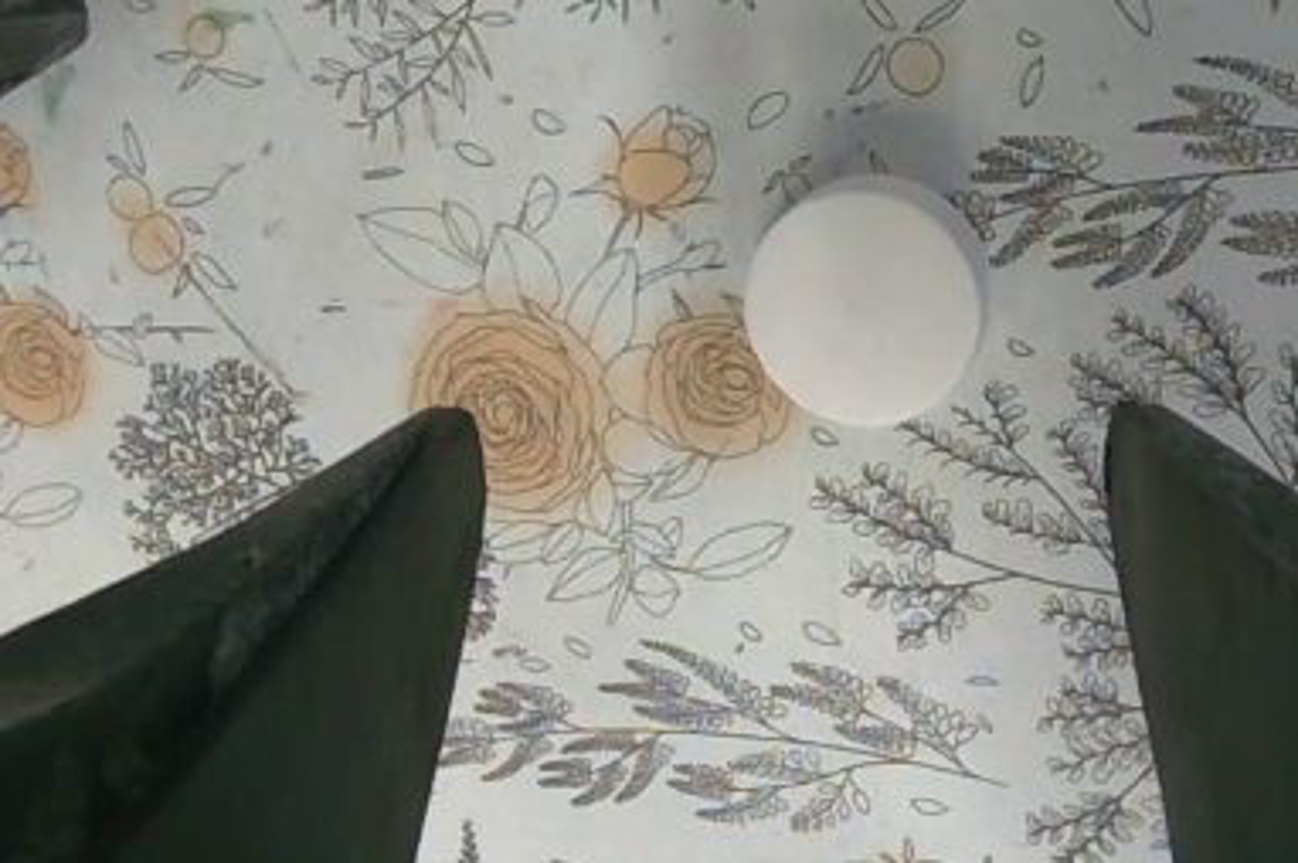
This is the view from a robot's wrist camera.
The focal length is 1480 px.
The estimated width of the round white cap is 3.8 centimetres.
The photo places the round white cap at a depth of 23.3 centimetres.
